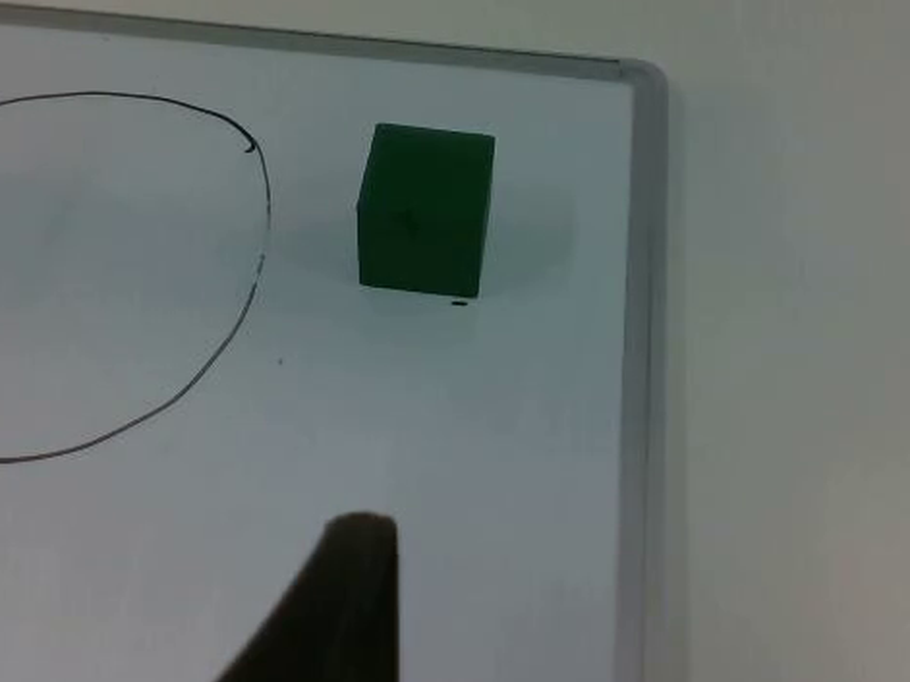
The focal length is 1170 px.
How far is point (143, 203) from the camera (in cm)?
51.6
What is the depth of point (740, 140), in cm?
54.9
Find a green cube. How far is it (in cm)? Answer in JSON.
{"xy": [424, 207], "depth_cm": 44.6}
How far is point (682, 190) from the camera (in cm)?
52.7
